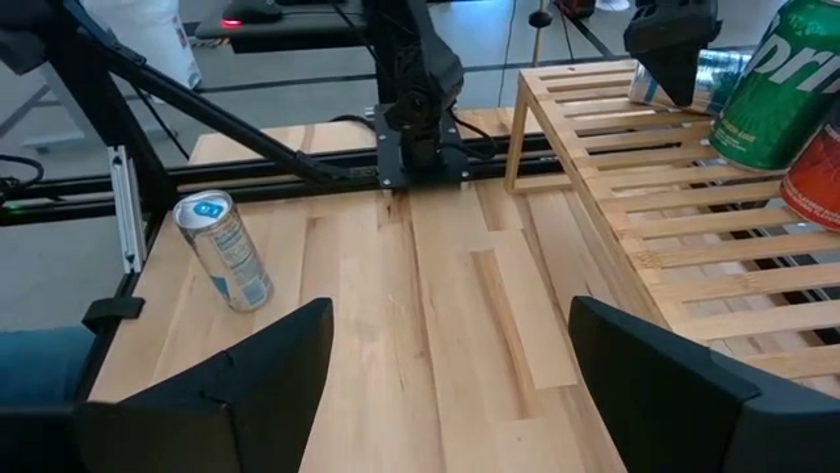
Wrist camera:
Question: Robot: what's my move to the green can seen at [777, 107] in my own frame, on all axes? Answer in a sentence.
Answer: Your fingertips get to the green can seen at [777, 107] if you move the hand 24.4 cm to the right, 3.8 cm up and 21.5 cm forward.

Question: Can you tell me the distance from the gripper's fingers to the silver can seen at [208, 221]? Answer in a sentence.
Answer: The straight-line distance between the gripper tips and the silver can seen at [208, 221] is 32.9 cm.

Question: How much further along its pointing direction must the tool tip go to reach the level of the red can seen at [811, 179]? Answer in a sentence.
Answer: For the fingertips to be even with the red can seen at [811, 179], the arm must advance 18.6 cm.

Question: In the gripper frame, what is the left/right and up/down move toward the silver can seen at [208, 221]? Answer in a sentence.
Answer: The sideways and vertical offset from the gripper's axis to the silver can seen at [208, 221] is 19.4 cm to the left and 6.1 cm down.

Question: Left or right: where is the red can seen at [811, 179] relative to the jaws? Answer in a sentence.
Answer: Measured against the claw, the red can seen at [811, 179] lies right.

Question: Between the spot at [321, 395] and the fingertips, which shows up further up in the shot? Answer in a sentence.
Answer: The fingertips are further up in the shot.

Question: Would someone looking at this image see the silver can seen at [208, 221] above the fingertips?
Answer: Yes.

